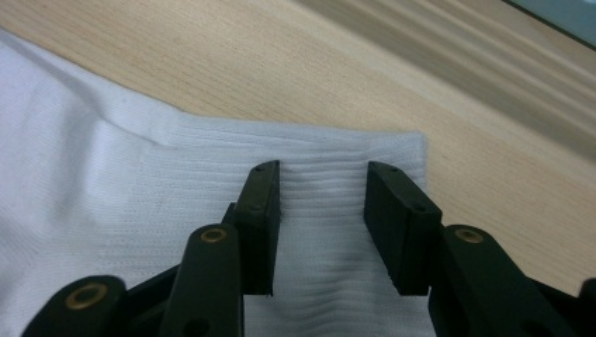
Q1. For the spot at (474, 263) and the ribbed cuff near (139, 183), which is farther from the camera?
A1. the ribbed cuff near (139, 183)

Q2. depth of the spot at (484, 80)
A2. 127mm

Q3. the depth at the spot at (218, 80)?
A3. 119mm

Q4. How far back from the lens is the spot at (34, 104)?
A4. 114mm

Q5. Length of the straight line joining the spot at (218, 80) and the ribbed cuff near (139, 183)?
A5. 49mm

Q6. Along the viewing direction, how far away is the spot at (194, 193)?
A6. 115mm

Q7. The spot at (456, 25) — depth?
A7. 128mm

